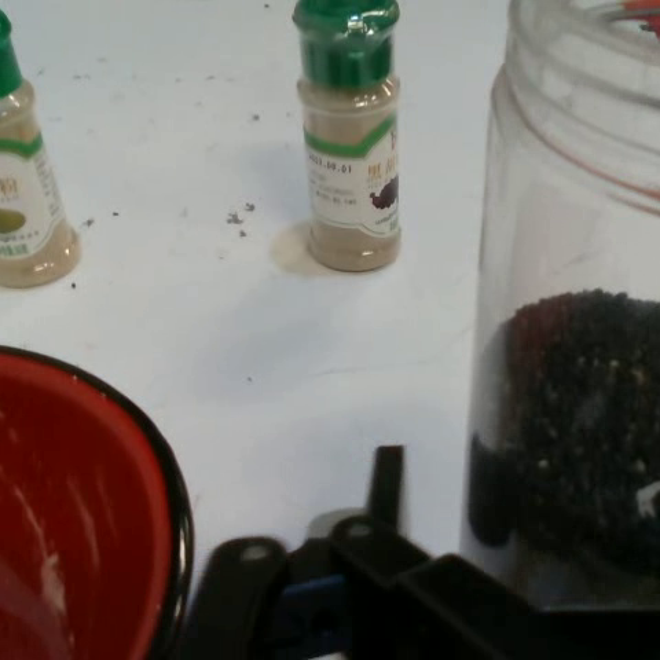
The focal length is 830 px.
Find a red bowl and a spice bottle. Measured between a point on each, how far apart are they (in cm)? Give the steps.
Red bowl: at (85, 519), depth ≈ 21.6 cm
Spice bottle: at (349, 85), depth ≈ 29.3 cm
Difference in the image plane ≈ 14.8 cm
Depth difference = 29.3 − 21.6 = 7.7 cm
Distance = √(difference in the image plane² + depth difference²) = √(14.8² + 7.7²) = 16.7 cm
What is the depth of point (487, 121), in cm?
44.1
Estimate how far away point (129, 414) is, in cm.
20.3
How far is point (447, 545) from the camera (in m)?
0.249
